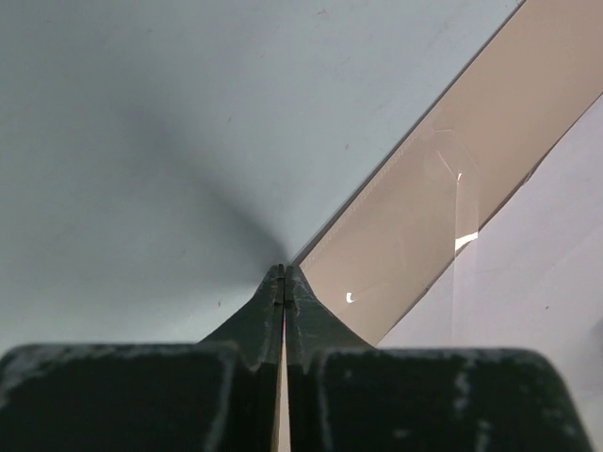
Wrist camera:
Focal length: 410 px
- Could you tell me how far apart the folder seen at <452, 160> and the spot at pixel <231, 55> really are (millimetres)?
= 103
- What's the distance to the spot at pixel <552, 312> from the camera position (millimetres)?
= 268
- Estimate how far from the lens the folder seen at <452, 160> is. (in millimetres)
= 170
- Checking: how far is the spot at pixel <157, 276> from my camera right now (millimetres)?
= 127
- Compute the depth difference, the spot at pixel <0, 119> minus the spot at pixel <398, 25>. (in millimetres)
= -41
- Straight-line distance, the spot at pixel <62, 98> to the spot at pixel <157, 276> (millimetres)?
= 58
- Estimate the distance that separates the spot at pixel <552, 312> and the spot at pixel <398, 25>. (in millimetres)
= 225
